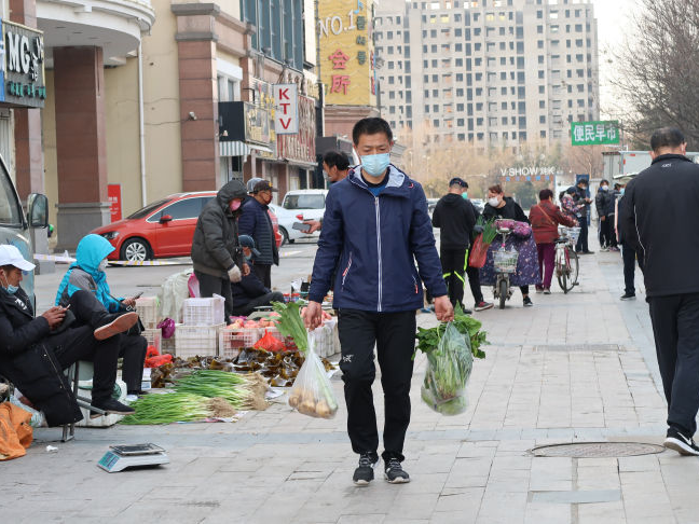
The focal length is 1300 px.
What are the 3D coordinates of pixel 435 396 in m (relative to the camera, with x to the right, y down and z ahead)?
(0.46, 0.72, 6.98)

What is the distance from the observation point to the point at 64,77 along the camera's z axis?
33757mm

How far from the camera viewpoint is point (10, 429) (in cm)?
798

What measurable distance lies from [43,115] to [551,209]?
71.8ft

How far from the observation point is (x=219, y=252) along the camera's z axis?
499 inches

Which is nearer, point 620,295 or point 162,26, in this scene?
point 620,295

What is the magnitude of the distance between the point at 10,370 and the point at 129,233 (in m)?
22.2

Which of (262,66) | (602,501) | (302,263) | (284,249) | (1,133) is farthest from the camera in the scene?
(262,66)

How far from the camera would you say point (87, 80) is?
3381 centimetres

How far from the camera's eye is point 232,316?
13.6 meters

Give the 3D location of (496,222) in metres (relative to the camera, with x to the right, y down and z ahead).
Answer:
(2.07, -0.55, 18.29)

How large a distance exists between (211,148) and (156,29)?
4.16 meters

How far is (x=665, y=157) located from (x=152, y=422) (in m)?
3.96

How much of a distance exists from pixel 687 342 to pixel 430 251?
1.67 metres

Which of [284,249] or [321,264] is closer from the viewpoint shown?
[321,264]

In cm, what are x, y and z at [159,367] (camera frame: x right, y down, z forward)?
(-160, 88, 1093)

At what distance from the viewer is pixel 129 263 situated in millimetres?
25387

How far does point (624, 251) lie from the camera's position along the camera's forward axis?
744 inches

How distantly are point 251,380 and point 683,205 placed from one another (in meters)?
4.23

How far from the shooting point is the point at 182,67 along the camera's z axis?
41793 mm

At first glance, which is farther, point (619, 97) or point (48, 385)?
point (619, 97)

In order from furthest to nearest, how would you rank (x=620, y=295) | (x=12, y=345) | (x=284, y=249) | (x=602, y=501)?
(x=284, y=249)
(x=620, y=295)
(x=12, y=345)
(x=602, y=501)

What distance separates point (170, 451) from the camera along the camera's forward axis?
26.3 ft
